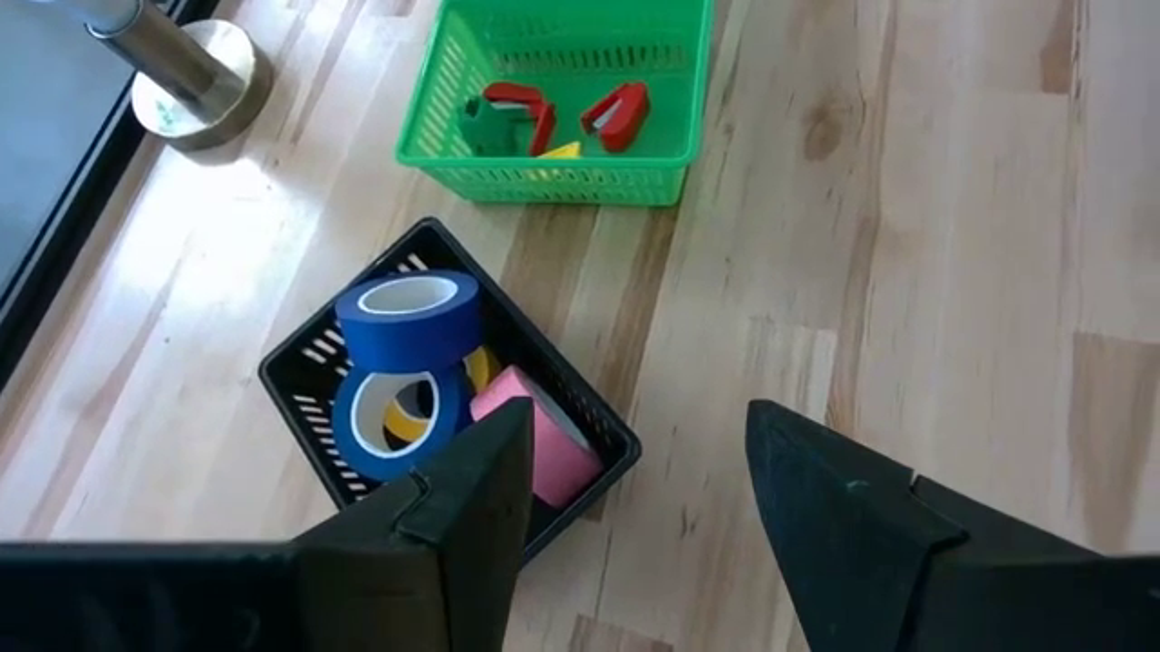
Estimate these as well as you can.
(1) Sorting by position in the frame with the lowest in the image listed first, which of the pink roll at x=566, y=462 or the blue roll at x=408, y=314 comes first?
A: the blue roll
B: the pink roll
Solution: B: the pink roll
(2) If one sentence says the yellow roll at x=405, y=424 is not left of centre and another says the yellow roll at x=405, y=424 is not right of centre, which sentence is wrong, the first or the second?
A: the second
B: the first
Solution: B: the first
